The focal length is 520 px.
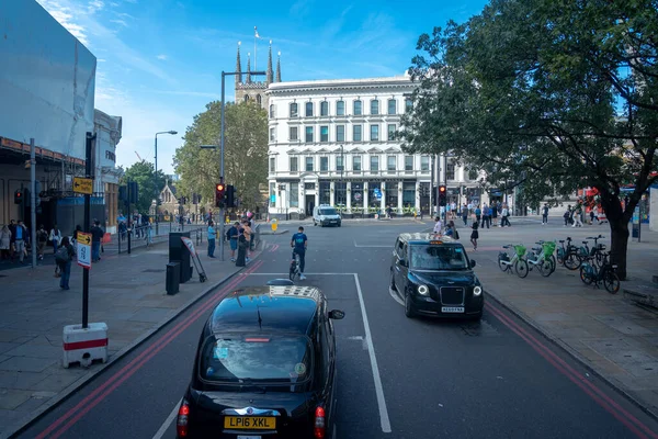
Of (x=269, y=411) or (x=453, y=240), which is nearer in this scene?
(x=269, y=411)

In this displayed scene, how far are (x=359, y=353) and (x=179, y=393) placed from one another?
327 centimetres

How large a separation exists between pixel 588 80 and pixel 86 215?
38.4 ft

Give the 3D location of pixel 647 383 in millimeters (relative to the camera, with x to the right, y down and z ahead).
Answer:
(4786, 2463, 7871)

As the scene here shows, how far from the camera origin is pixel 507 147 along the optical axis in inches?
655

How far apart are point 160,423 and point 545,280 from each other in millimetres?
14310

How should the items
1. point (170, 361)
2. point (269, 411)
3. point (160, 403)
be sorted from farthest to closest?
point (170, 361), point (160, 403), point (269, 411)

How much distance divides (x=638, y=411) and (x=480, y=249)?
20.4 metres

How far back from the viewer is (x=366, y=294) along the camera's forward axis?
15227mm

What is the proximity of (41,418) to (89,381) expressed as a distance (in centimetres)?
131

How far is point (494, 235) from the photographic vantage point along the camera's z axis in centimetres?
3553

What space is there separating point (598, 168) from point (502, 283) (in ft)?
14.7

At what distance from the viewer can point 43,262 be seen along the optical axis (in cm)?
2217

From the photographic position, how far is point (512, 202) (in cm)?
6294

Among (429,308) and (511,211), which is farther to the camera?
(511,211)

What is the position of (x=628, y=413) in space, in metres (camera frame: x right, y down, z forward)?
(3.99, 2.57, 6.96)

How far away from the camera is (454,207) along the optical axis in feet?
202

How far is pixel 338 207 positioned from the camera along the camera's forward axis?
66.8m

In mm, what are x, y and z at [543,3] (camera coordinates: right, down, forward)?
(4367, -4389, 10672)

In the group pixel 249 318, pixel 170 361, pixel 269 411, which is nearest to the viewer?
pixel 269 411

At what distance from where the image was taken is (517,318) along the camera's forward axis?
12.3 meters

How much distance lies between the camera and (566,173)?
15.9m

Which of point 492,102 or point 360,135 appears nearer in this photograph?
point 492,102
